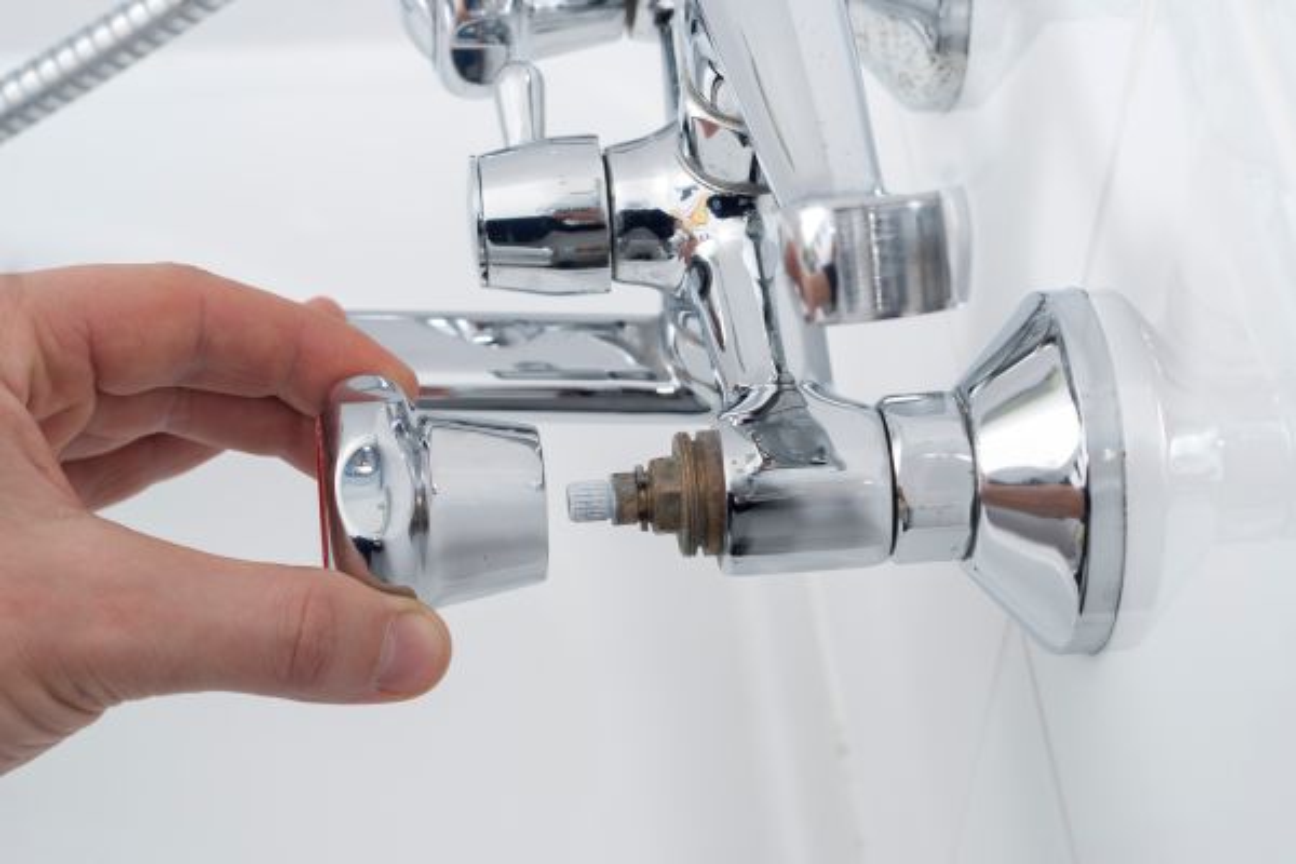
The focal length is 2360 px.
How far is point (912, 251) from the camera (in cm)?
44.4
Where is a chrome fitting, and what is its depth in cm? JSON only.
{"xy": [430, 497], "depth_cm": 53.7}
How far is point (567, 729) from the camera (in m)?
0.768
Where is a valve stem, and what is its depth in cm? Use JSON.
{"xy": [664, 495], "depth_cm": 54.1}
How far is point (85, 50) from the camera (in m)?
0.733
